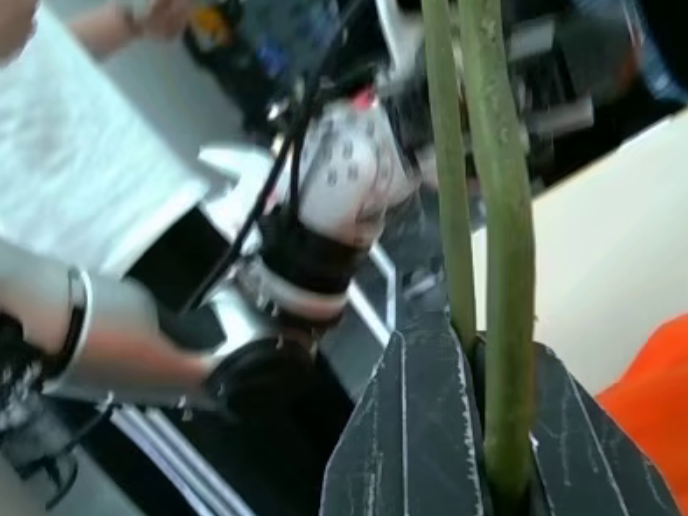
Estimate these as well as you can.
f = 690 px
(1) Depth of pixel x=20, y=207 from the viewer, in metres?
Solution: 0.779 metres
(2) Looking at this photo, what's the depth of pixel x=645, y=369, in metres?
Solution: 0.338 metres
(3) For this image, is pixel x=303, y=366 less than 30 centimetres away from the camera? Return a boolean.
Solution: false
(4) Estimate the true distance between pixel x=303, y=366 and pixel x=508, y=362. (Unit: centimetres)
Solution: 35.3 centimetres
